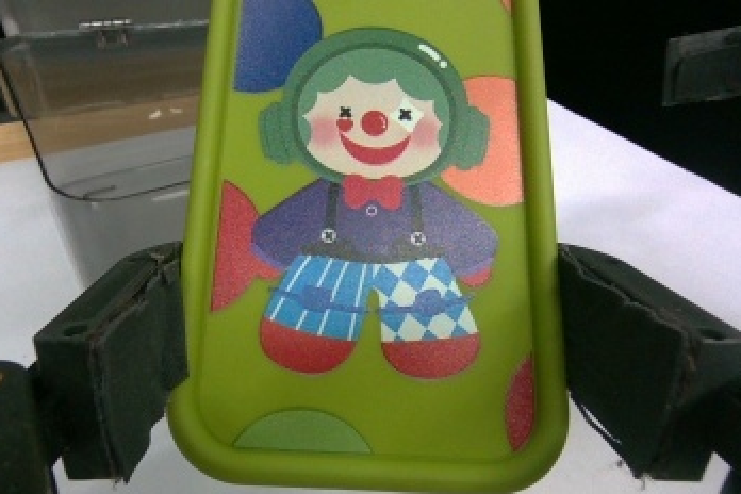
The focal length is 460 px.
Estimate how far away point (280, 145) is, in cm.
9.3
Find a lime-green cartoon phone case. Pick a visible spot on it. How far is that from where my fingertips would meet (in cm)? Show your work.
Where the fingertips would meet: at (361, 286), depth ≈ 11.4 cm
Lime-green cartoon phone case: at (373, 382), depth ≈ 8.4 cm
Ahead = object depth - fingertip depth = 8.4 - 11.4 = -3.0 cm
Right of the fingertips ≈ 0.0 cm
Down from the fingertips ≈ 1.6 cm
Total distance = √(ahead² + right² + down²) = √((-3.0)² + 0.0² + 1.6²) = 3.4 cm
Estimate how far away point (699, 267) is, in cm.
33.8
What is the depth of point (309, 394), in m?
0.08
